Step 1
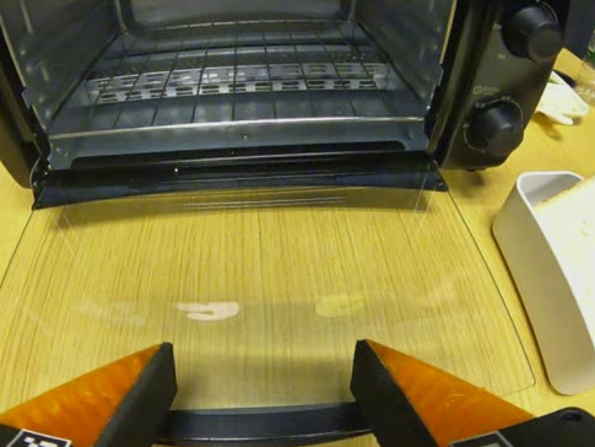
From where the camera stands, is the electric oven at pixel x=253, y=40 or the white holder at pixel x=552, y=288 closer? the white holder
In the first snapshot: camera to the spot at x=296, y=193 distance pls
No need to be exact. ~0.25 m
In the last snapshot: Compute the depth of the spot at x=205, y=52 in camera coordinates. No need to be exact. ~0.31 m
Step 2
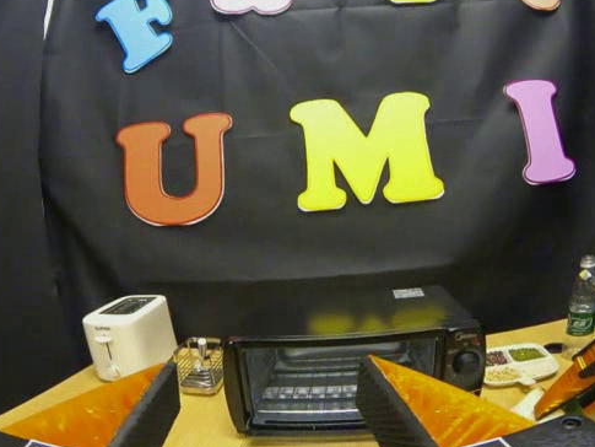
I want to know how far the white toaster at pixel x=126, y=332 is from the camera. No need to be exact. ~0.64 m
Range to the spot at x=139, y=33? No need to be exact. ~0.92 m
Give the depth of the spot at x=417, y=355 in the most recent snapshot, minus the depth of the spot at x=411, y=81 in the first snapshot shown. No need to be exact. 0.25 m
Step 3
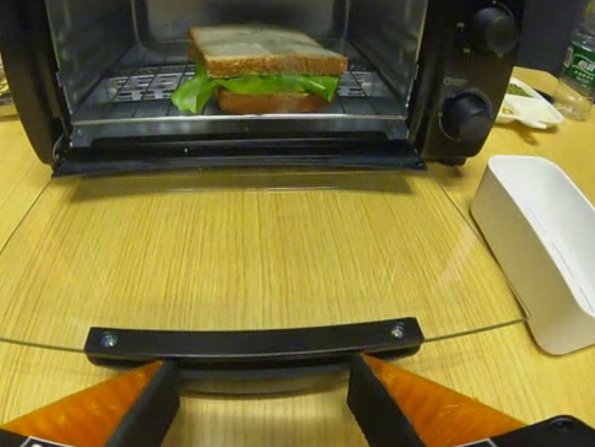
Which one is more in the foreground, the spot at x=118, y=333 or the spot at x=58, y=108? the spot at x=118, y=333
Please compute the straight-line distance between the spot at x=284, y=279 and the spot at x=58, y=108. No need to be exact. ~0.20 m
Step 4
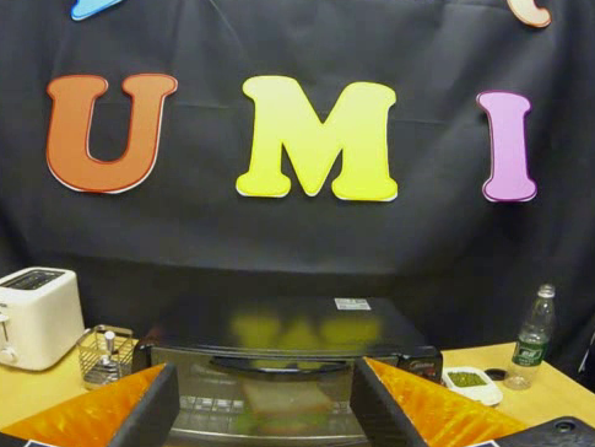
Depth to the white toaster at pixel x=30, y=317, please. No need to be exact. ~0.49 m
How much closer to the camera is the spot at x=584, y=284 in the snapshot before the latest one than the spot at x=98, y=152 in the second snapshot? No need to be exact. 0.71 m
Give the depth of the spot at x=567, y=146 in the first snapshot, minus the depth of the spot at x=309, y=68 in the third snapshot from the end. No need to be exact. -0.59 m
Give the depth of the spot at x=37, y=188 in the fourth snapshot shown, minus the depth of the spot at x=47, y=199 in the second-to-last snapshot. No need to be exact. 0.48 m
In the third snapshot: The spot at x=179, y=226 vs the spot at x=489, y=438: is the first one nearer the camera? no
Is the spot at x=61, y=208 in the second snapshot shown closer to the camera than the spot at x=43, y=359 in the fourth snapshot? no
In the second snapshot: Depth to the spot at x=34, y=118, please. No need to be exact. ~0.86 m
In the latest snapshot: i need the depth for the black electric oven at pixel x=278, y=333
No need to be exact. ~0.43 m
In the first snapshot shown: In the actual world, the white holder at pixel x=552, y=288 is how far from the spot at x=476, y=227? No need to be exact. ~0.08 m
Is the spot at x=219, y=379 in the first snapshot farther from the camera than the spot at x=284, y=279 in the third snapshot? no
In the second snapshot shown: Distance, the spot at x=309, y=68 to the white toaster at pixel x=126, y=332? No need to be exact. ~0.78 m
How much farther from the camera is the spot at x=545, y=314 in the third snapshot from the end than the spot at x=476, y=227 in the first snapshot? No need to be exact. 0.59 m
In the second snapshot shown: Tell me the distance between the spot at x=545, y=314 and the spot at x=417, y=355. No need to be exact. ~0.57 m
